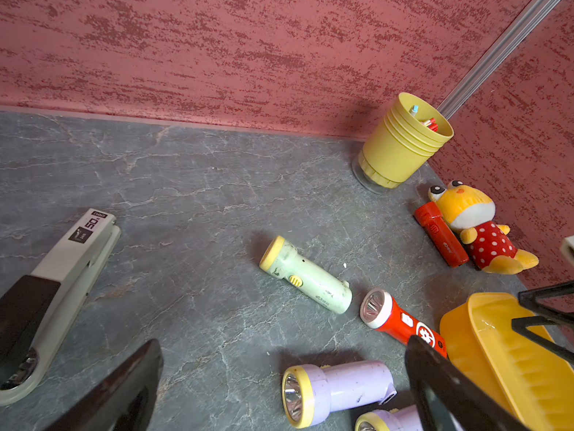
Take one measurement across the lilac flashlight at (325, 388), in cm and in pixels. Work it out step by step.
Actual span ≈ 12.1 cm
Endpoints: (283, 401), (389, 370)
Apparent span = √((389 − 283)² + (401 − 370)²) = 110 px
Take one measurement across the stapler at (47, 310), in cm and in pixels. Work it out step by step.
Actual span ≈ 5.8 cm
Endpoints: (15, 283), (69, 328)
Apparent span = √((69 − 15)² + (328 − 283)²) = 70 px
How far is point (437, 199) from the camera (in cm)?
53.6
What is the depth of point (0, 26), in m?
0.276
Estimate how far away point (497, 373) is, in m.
0.284
